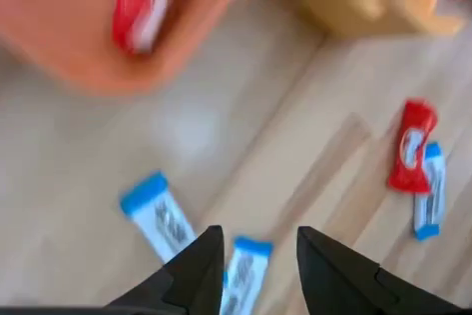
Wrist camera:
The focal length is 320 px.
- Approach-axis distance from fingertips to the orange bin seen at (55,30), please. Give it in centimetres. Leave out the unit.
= 10.3
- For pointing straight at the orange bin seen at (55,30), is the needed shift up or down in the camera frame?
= up
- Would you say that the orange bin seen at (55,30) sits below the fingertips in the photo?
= no
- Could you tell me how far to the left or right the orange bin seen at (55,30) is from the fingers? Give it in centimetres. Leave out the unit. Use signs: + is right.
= -11.1
